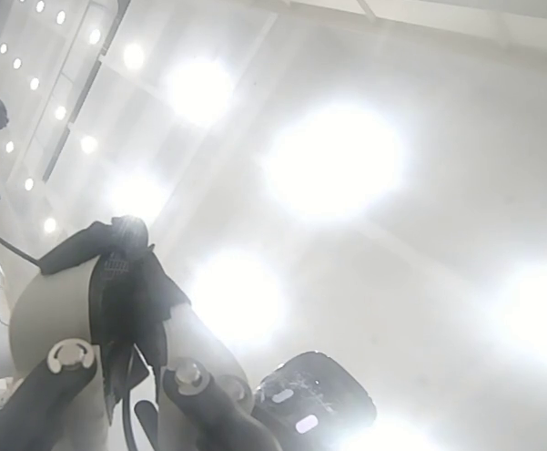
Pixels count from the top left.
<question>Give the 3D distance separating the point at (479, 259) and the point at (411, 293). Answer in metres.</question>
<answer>0.494 m</answer>
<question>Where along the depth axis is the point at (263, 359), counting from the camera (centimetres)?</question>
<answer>422.9 cm</answer>
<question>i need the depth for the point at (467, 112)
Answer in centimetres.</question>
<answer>385.9 cm</answer>
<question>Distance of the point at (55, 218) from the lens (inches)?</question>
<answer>217.1 in</answer>
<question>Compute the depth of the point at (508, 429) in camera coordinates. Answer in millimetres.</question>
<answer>3337 mm</answer>
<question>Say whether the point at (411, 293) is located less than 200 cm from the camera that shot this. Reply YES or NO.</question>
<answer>NO</answer>
